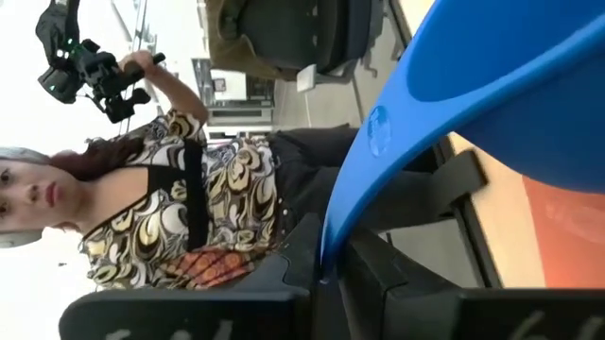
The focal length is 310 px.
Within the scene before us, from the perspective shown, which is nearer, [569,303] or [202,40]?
[569,303]

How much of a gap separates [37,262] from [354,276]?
3.271 metres

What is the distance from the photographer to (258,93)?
6.135 m

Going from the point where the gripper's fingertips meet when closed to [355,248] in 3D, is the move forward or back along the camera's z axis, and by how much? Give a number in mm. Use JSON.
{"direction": "back", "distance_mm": 29}

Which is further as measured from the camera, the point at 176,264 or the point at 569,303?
the point at 176,264

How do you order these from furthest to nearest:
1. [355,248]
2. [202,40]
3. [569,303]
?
[202,40]
[355,248]
[569,303]

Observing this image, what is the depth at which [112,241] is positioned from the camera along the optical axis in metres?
0.742

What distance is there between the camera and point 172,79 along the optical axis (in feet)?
2.556

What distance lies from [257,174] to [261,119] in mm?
5421

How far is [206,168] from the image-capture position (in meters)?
0.765

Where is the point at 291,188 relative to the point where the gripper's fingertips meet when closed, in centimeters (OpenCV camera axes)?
(-2.9, 2.1, 66.2)

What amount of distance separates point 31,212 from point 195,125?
41.9 centimetres

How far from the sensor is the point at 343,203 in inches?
3.48

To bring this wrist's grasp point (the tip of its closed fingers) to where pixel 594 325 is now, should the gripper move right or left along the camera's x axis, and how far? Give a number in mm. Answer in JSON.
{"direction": "right", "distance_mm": 25}

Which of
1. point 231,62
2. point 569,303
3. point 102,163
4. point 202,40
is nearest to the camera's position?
point 569,303

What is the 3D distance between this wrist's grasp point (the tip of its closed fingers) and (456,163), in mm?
131

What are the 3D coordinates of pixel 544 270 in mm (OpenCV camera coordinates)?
(121, 48, 149)

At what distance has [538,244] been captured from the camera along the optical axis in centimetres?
15.2

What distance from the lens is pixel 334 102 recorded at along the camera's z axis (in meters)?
3.070

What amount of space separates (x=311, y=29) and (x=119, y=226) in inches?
49.98

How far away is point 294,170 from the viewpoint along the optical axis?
30.91 inches

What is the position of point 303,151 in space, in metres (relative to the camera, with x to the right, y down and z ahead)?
(0.014, -0.057, 0.823)

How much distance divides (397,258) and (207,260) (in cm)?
79.2

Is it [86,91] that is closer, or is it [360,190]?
[360,190]

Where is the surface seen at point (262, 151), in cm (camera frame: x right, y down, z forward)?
(-9.5, -5.5, 79.8)

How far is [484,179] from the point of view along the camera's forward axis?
0.599 ft

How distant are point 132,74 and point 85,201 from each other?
323 millimetres
